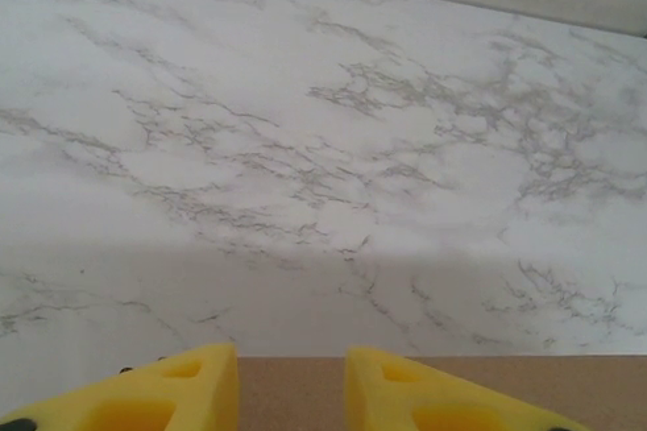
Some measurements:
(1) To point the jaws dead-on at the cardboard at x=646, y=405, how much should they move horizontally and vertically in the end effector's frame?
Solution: The gripper should go 11cm to the right and 5cm down.
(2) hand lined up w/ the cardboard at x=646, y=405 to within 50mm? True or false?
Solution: false
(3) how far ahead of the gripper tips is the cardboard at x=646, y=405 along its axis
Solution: Estimated 4cm.
